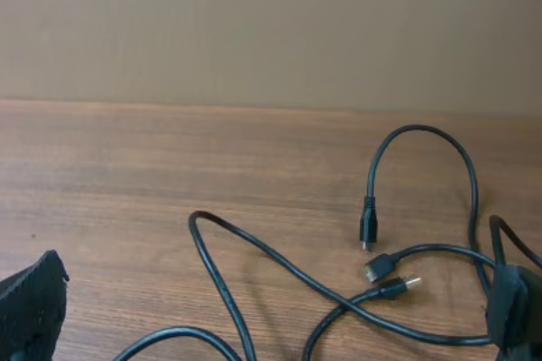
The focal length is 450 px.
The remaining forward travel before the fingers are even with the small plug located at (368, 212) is 238 mm.
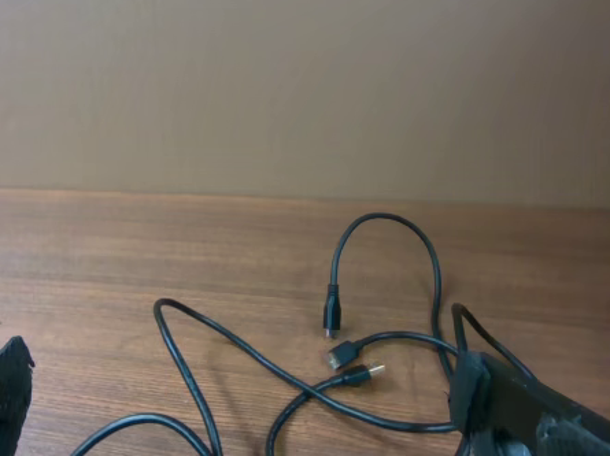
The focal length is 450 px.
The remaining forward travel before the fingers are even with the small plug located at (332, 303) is 239 mm.
